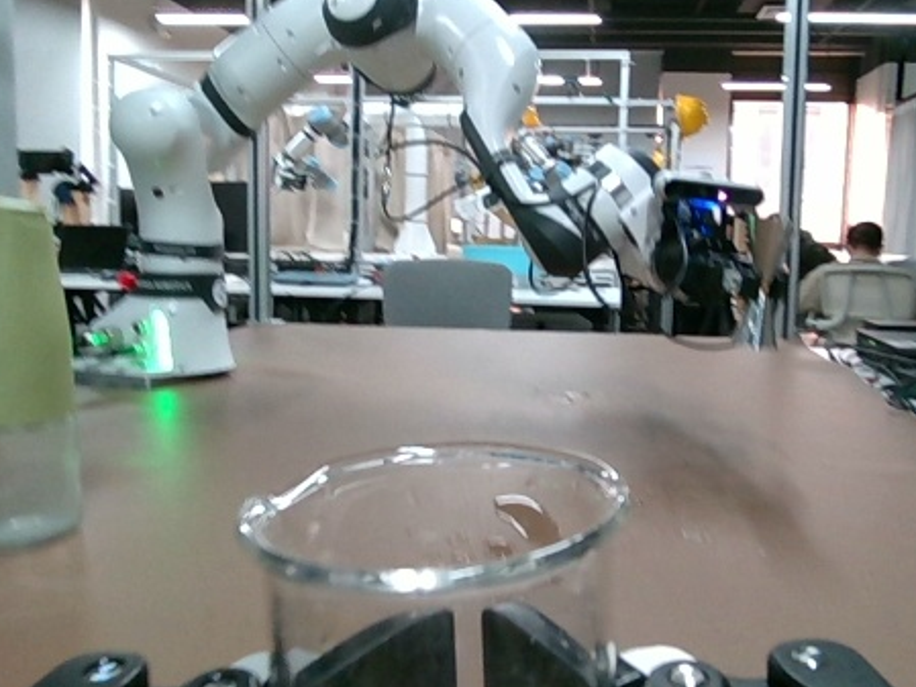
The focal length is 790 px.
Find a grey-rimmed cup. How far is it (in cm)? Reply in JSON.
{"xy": [447, 657], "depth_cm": 9.1}
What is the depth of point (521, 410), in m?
0.98
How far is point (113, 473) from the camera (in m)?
0.69
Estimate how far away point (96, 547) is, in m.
0.54
